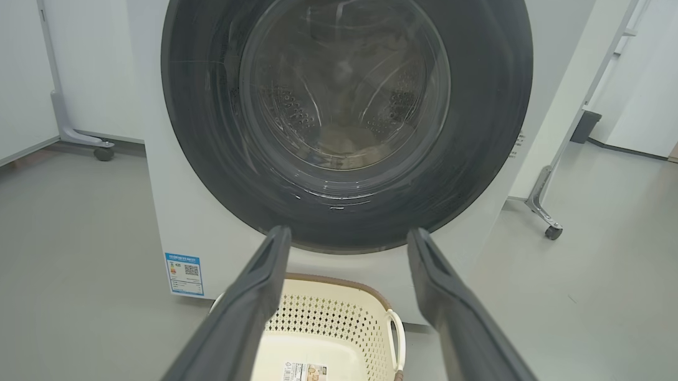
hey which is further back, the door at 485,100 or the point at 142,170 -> The more distant is the point at 142,170.
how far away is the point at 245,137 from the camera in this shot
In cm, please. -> I'd say 47.1 cm.
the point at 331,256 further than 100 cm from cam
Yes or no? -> no
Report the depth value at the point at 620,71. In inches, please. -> Close to 106.8 in.
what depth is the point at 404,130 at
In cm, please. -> It's about 47.9 cm away.
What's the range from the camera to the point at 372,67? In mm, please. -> About 445 mm from the camera.
